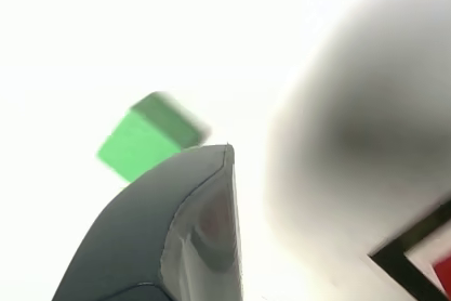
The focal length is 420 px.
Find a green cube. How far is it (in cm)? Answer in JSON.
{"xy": [154, 132], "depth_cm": 23.4}
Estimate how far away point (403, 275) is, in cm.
29.6
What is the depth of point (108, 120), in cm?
27.7
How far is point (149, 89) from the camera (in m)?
0.26
